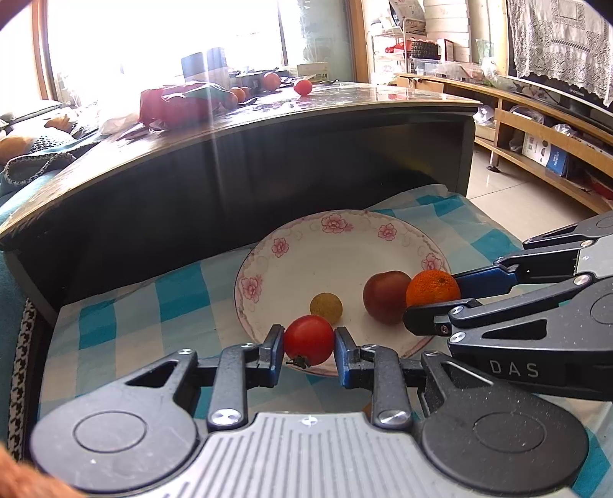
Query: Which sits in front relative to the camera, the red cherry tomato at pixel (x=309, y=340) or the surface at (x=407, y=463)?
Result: surface at (x=407, y=463)
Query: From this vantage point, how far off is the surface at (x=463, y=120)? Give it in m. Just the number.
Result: 0.306
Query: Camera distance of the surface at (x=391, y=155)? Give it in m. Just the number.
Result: 0.307
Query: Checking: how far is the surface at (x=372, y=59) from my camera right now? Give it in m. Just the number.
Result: 1.789
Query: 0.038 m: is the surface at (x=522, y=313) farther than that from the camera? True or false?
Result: True
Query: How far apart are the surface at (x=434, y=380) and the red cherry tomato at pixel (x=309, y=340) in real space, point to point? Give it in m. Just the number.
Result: 0.068
